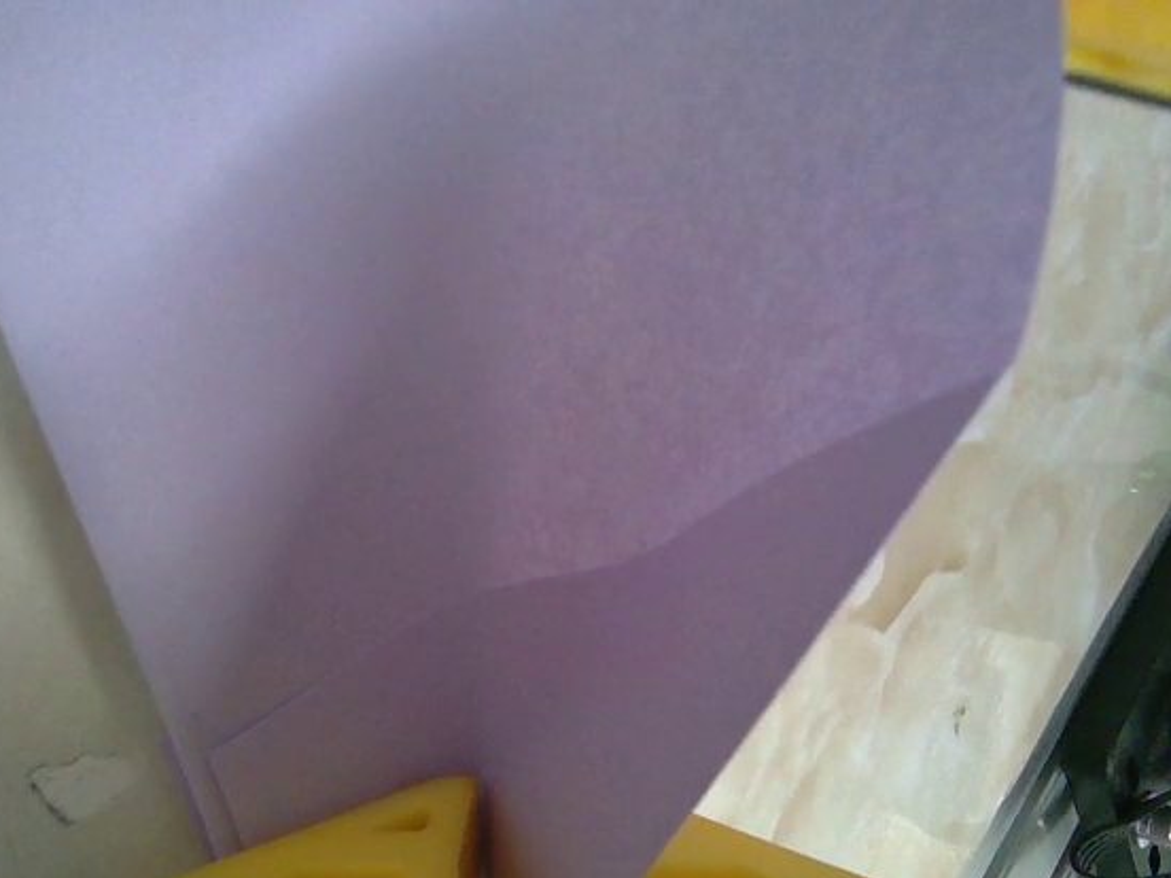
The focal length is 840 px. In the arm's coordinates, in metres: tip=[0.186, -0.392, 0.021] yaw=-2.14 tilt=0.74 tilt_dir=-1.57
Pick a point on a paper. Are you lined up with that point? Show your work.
Paper: at (493, 361)
Spot straight below the gripper: (492, 803)
Error right in the picture ≈ -0.007 m
Error up in the picture ≈ 0.050 m
Picture right, in the arm's axes = (cos(yaw), sin(yaw)) = (cos(-2.14), sin(-2.14)) = (-0.539, -0.842)
Picture up, in the arm's axes = (-sin(yaw), cos(yaw)) = (0.842, -0.539)
Move = error right × picture right + error up × picture up = -0.007 × (-0.539, -0.842) + 0.050 × (0.842, -0.539) = (0.046, -0.021) m
New position = tip + move = (0.186, -0.392) + (0.046, -0.021) = (0.232, -0.413) m
Distance to move = √(0.046² + (-0.021)²) = 0.051 m
Lined up (within 0.02 m)? 0.051 ≥ 0.02, so no
